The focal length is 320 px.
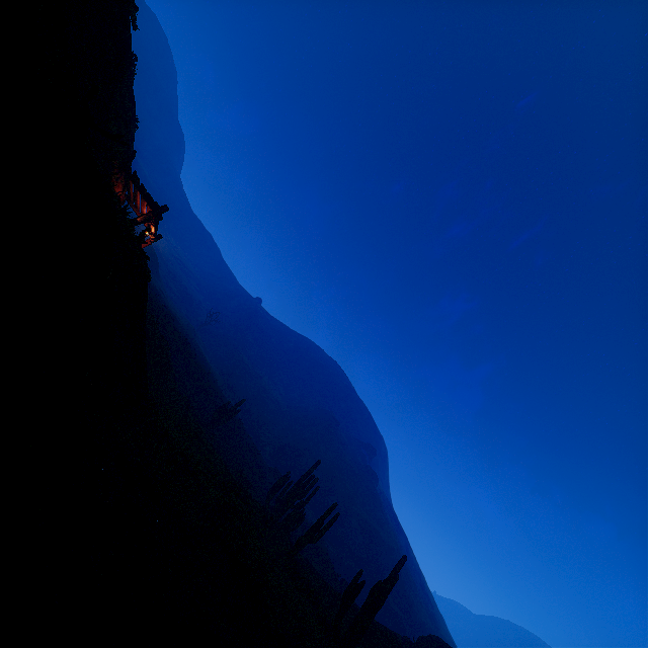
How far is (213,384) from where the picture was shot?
134 feet

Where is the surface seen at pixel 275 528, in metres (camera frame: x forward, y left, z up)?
(21.88, 3.25, -13.77)

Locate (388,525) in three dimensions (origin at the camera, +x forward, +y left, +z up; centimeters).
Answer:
(6288, -1248, -3920)

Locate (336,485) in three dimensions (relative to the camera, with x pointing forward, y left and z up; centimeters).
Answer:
(5834, -228, -2908)

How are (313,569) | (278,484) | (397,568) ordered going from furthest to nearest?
(278,484) → (313,569) → (397,568)

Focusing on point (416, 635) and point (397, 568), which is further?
point (416, 635)

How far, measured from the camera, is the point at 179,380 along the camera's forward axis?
31.6m

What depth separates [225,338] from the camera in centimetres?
7544

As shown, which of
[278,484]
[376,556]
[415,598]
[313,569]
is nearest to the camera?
[313,569]

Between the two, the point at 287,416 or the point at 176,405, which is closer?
the point at 176,405

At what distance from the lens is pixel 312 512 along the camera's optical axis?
49656 mm

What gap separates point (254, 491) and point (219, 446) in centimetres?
583

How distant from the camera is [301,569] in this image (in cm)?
1714

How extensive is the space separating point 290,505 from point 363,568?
3281 centimetres

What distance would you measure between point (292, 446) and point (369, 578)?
23174 millimetres

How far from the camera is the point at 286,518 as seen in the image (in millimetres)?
22359

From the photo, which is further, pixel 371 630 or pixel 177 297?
pixel 177 297

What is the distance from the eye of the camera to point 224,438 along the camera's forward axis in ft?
115

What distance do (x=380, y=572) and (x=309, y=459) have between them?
1988 centimetres

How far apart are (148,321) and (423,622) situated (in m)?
59.9

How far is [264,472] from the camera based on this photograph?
38.9 meters

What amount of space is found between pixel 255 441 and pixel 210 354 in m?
21.5

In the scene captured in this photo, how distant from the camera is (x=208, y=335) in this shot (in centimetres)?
7306
